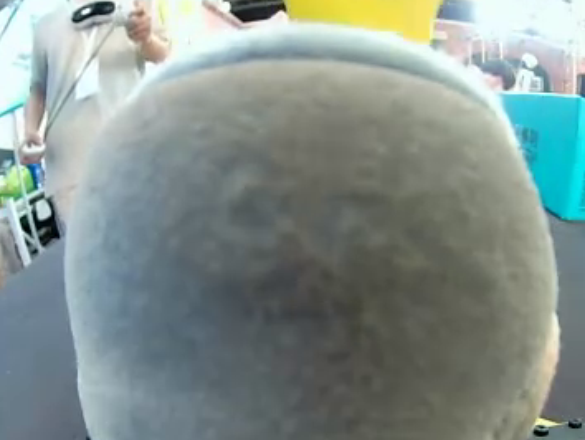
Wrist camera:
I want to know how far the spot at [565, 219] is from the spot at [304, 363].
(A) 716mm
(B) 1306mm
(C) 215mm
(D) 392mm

(D) 392mm

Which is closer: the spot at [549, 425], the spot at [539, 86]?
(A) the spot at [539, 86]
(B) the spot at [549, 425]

(B) the spot at [549, 425]

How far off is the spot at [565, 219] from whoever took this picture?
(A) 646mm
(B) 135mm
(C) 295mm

(C) 295mm

